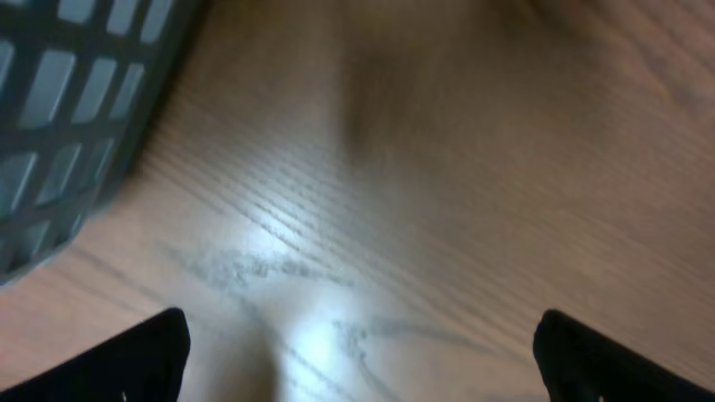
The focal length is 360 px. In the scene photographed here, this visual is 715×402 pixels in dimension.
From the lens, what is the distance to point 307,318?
0.234 meters

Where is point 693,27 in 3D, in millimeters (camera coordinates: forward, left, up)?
(194, -179, 94)

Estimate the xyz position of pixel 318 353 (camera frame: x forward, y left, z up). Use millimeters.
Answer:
(240, 28, -101)

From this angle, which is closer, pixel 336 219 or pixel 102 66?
pixel 102 66

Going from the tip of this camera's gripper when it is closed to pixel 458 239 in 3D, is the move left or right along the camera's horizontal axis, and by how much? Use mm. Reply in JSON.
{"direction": "right", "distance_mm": 61}

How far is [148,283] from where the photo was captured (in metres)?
0.229

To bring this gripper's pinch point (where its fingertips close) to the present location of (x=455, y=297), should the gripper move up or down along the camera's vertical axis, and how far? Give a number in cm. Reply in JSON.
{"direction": "down", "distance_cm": 2.7}

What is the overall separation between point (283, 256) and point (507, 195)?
0.141 meters

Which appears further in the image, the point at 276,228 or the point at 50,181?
the point at 276,228

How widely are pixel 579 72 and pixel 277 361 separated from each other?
25.5 cm

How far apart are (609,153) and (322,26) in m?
0.179

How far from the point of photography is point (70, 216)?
0.538ft

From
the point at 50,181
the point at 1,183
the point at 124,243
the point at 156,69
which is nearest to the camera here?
the point at 1,183

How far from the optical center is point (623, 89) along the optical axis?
0.202 metres

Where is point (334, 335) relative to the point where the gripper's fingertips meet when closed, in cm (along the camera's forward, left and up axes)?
(14.2, 1.6, -5.4)

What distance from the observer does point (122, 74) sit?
0.463ft

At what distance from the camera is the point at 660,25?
0.637ft

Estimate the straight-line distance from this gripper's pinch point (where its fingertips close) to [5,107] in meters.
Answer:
0.112

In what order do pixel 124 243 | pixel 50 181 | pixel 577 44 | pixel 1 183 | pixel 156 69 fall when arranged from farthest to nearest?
pixel 124 243
pixel 577 44
pixel 156 69
pixel 50 181
pixel 1 183

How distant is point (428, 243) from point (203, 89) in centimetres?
15.8

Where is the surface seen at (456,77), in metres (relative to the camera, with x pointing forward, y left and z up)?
(0.200, -0.053, 0.069)

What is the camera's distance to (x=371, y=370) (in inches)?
9.57

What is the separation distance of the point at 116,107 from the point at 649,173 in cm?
28.1

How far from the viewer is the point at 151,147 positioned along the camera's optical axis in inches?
8.24

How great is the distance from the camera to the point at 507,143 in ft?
0.684

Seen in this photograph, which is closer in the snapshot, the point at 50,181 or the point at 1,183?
the point at 1,183
